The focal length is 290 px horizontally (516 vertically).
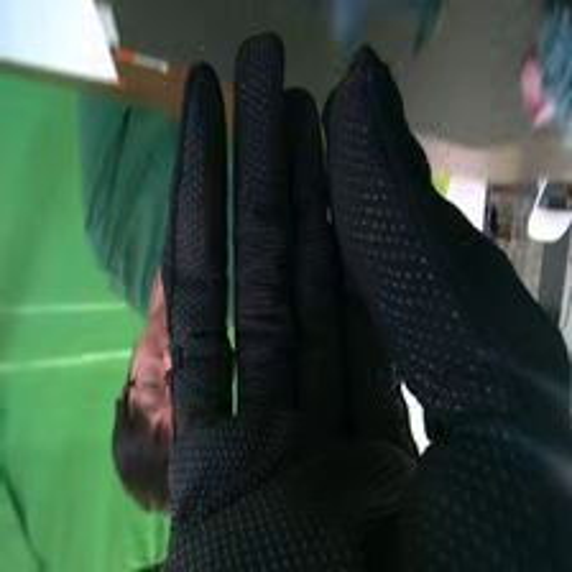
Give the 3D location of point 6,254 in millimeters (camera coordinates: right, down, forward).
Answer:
(-962, -57, 975)

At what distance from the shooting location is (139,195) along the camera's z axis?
2.169 ft

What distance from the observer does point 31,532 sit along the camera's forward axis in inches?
43.95

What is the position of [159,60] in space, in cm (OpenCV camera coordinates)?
(-9.8, -9.6, 21.8)

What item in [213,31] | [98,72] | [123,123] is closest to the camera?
[213,31]

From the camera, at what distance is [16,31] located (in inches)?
7.61

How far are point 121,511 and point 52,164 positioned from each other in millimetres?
817

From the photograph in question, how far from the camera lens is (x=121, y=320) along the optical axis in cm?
114.9

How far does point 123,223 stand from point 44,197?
616 millimetres

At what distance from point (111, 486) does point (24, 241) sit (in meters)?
0.618

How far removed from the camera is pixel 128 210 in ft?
2.150

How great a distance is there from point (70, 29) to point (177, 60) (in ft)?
0.214

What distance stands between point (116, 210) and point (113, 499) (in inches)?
35.18

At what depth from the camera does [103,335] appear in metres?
1.130

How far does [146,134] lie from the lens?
0.653m

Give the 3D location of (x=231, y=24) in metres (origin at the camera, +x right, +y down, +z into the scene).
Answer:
(-0.035, -0.088, 0.173)

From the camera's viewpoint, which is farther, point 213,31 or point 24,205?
point 24,205

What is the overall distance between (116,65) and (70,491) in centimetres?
130.3

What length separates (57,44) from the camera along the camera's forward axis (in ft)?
0.669

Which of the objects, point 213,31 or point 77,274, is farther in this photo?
point 77,274

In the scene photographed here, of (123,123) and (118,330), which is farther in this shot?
(118,330)

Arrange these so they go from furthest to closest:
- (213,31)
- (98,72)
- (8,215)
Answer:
(8,215), (98,72), (213,31)

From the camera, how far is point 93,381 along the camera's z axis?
1.131m
